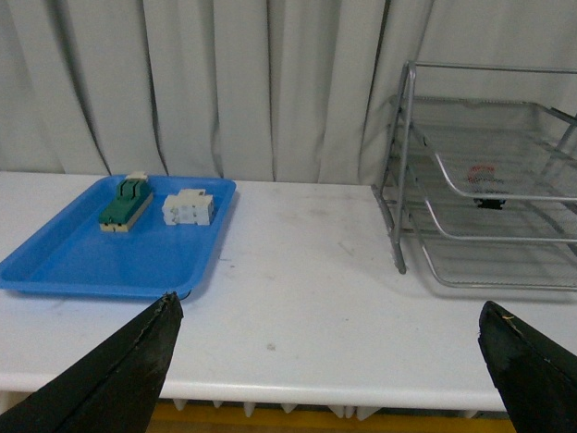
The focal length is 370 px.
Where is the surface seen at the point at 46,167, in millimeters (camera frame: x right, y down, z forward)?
(-503, -101, 765)

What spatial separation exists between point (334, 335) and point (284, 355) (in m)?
0.064

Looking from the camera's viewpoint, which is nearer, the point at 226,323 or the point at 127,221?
the point at 226,323

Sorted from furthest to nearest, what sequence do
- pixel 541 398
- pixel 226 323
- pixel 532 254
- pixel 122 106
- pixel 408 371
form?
pixel 122 106 > pixel 532 254 > pixel 226 323 > pixel 408 371 > pixel 541 398

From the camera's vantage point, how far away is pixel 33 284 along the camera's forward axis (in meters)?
0.440

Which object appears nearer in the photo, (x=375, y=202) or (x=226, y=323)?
(x=226, y=323)

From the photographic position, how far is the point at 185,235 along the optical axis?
0.587 metres

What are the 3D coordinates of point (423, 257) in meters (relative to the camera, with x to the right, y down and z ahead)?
(0.203, 0.062, 0.553)

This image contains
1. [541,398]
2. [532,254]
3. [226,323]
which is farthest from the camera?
[532,254]

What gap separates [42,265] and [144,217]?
0.167 m

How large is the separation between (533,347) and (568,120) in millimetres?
643

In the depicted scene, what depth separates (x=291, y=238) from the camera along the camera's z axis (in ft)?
1.948

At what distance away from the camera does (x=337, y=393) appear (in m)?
0.359

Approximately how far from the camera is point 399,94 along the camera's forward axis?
0.579 m

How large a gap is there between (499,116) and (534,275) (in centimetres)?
30.0

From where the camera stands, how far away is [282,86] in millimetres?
639

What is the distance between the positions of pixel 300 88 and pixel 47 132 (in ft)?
1.643

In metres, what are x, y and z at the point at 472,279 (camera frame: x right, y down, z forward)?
(0.257, 0.089, 0.511)

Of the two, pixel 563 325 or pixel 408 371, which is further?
pixel 563 325

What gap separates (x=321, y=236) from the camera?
1.963ft

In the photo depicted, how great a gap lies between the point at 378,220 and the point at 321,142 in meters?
0.184

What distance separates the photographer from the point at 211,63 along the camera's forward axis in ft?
2.053

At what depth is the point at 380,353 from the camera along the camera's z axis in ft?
1.318
